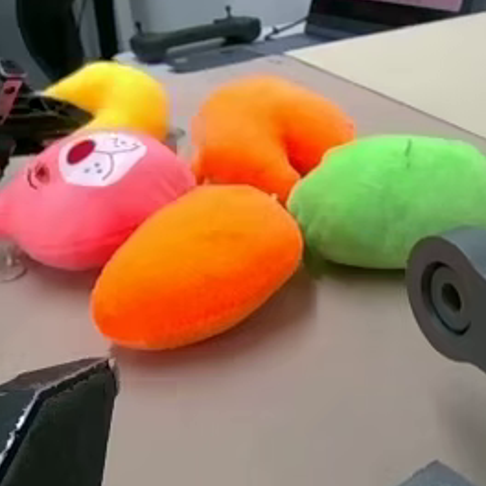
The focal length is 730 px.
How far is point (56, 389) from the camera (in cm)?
8.0
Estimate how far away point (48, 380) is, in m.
0.08
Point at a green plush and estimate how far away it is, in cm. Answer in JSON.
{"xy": [381, 194], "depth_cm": 32.8}
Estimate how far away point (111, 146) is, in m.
0.36
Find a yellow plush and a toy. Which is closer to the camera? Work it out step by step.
Yellow plush: pixel (120, 94), depth ≈ 45.9 cm
Toy: pixel (218, 251), depth ≈ 29.5 cm
Depths: 29.5 < 45.9
Answer: toy
